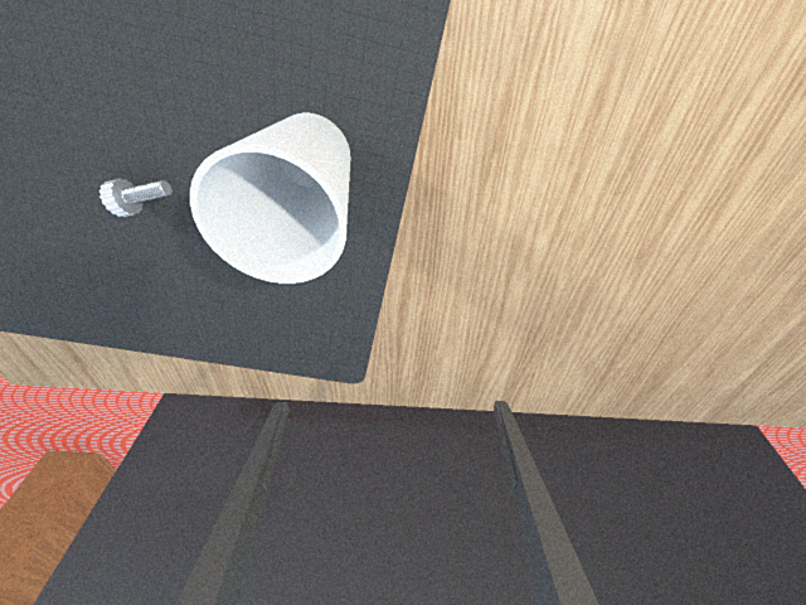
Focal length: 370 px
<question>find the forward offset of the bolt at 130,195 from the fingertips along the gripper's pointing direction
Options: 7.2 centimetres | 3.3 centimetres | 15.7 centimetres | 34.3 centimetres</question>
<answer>15.7 centimetres</answer>
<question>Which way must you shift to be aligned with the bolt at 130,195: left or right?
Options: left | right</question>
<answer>left</answer>
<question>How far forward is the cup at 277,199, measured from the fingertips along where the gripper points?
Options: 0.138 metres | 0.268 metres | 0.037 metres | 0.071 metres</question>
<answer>0.138 metres</answer>
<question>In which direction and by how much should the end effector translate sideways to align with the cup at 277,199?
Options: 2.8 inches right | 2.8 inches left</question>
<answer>2.8 inches left</answer>
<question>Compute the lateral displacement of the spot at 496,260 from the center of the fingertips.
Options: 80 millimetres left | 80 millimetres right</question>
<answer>80 millimetres right</answer>
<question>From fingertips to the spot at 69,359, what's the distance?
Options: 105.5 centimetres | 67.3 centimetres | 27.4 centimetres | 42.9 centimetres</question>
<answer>42.9 centimetres</answer>
